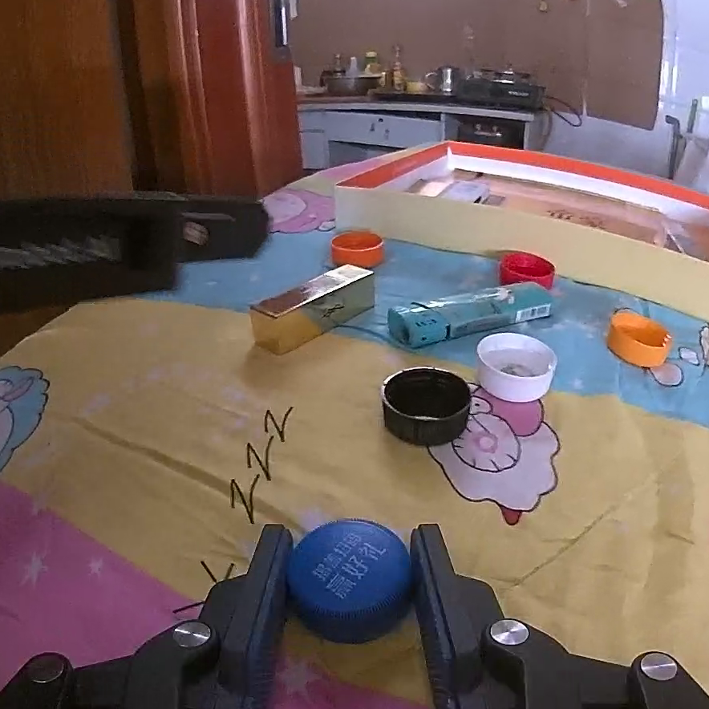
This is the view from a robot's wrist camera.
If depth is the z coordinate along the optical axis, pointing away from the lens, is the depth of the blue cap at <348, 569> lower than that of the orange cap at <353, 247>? yes
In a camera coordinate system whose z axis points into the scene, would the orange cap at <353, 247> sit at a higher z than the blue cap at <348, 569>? yes
